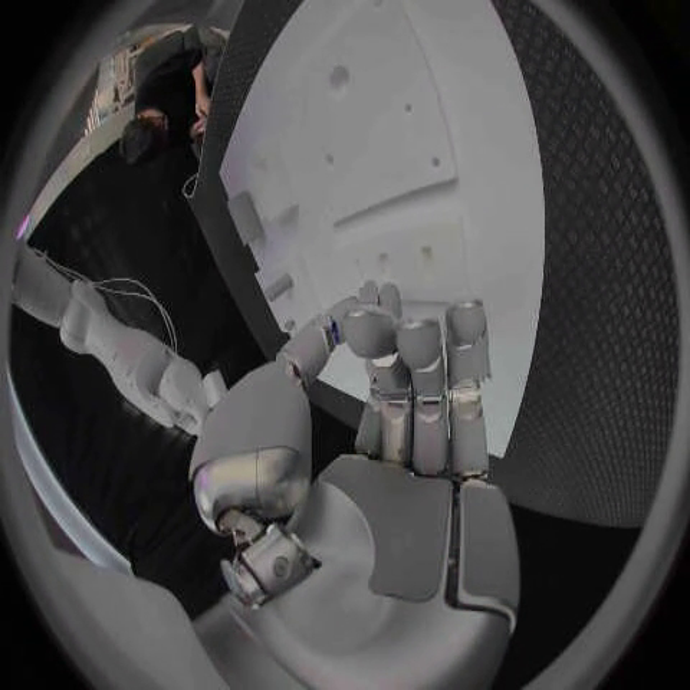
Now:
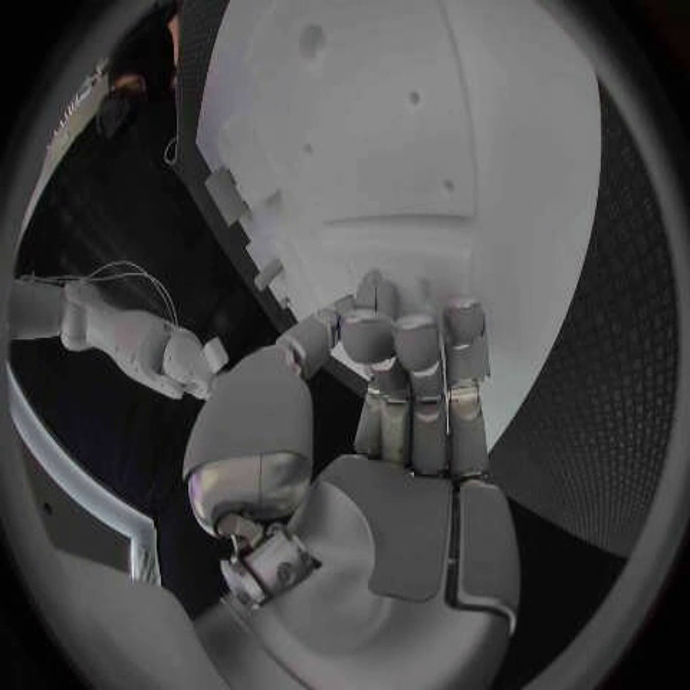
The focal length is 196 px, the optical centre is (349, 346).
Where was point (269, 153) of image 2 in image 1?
[291, 169]
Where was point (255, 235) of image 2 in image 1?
[266, 257]
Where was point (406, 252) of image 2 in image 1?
[407, 227]
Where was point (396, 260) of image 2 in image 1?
[399, 238]
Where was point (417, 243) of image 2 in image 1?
[416, 219]
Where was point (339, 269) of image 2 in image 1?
[348, 268]
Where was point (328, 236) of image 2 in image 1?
[338, 238]
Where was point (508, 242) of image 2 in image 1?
[484, 196]
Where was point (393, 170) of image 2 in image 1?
[394, 161]
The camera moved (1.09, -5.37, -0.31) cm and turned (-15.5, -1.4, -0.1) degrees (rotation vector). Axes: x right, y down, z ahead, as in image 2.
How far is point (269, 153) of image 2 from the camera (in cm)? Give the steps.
In image 1: (291, 169)
Lens distortion: too large to triangulate
Estimated depth ≈ 12.1 cm
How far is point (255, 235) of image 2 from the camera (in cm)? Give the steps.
In image 1: (266, 257)
Lens distortion: too large to triangulate
Estimated depth ≈ 25.0 cm
